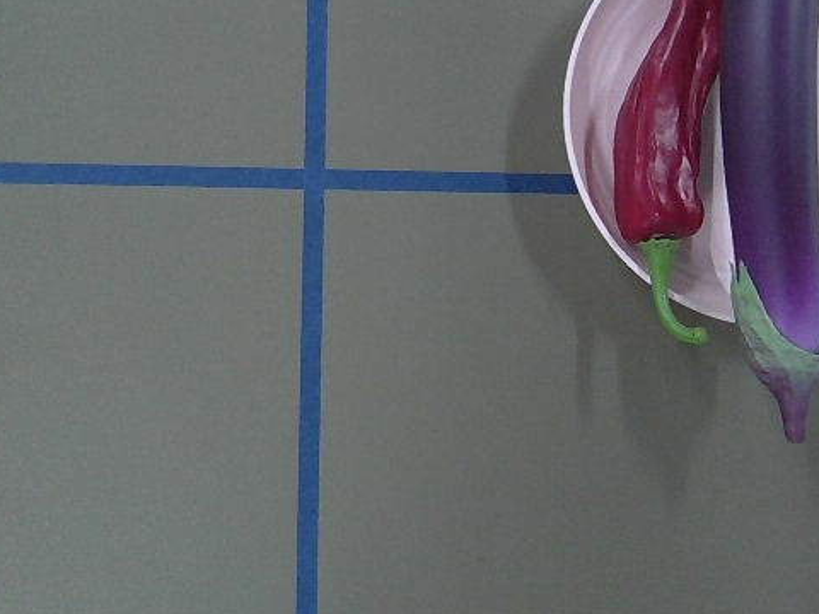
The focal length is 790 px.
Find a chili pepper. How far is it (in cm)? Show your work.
Pixel: (659, 121)
Endpoints: (615, 149), (698, 154)
Apparent size = sqrt((698 - 615)^2 + (154 - 149)^2) = 83 px
True size: about 3.7 cm
Depth = focal length * true size / apparent size = 790 * 3.7 / 83 = 35.2 cm
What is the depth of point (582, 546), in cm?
38.7
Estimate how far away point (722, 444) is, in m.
0.392
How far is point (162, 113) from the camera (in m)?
0.385
